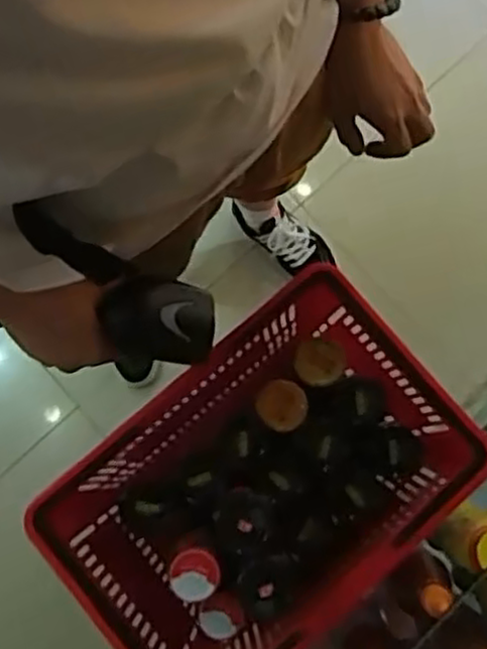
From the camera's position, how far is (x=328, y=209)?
61.47 inches

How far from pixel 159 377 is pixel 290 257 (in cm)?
36.5

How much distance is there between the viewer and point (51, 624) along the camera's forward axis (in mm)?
1904

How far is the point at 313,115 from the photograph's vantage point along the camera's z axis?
645 millimetres

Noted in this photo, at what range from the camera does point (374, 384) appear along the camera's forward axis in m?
0.965

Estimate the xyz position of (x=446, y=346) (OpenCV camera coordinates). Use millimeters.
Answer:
(433, 39, 1567)

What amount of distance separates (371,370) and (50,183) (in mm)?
642

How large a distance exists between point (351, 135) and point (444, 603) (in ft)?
1.669

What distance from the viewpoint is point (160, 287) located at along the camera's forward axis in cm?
61.2

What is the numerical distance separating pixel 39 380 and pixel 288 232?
1.069m

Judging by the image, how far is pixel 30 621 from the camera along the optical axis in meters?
1.879

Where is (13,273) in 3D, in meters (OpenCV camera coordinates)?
(-0.153, -0.036, 0.491)

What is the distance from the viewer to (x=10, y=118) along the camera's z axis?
31.6 cm

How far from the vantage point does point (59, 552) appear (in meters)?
0.878

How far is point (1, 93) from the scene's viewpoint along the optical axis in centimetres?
29.6

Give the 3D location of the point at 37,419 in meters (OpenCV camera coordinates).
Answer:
(-0.597, 0.265, 2.177)
